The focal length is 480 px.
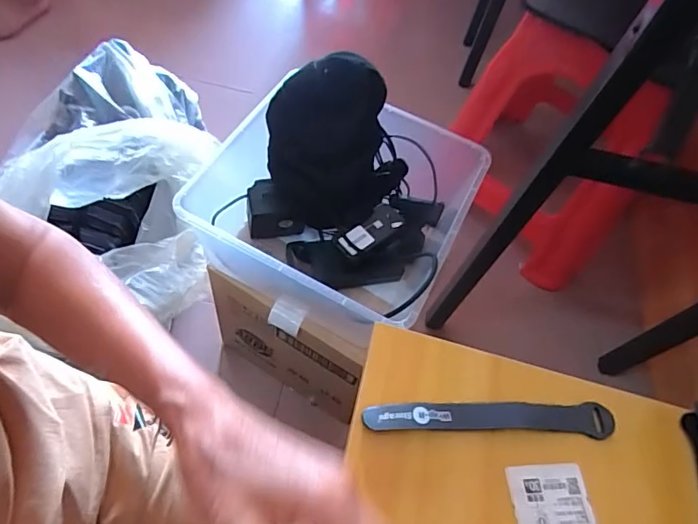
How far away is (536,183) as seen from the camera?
0.589m

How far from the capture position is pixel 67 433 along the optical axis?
365mm

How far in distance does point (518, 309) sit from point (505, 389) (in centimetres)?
77.4

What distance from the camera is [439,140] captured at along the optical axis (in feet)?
2.198

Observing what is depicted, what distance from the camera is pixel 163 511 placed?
1.318 ft

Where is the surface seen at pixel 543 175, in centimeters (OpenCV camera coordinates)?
(22.2, -10.0, 57.8)

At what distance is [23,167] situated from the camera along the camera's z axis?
0.553 meters

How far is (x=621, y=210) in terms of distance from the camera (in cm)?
96.1

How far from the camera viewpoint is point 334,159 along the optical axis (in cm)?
64.0

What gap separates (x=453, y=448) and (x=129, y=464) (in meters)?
0.267

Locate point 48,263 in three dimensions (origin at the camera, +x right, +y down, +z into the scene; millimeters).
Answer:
(-190, 1, 292)

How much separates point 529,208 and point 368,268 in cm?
21.9

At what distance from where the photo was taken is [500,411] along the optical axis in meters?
0.387

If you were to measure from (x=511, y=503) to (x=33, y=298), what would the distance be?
1.190 ft

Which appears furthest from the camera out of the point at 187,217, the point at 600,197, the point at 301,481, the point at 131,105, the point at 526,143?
the point at 526,143

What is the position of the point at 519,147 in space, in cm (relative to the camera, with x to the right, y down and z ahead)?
(47.4, -32.2, 140.5)

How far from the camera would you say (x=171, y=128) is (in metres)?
0.722

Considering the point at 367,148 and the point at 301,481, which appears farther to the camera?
the point at 367,148

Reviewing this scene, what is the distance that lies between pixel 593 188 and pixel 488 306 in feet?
1.142

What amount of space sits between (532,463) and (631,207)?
2.409 feet

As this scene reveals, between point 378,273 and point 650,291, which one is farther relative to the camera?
point 650,291

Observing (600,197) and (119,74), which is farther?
(600,197)

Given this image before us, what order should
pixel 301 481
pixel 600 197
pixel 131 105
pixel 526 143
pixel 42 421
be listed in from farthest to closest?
pixel 526 143 → pixel 600 197 → pixel 131 105 → pixel 42 421 → pixel 301 481
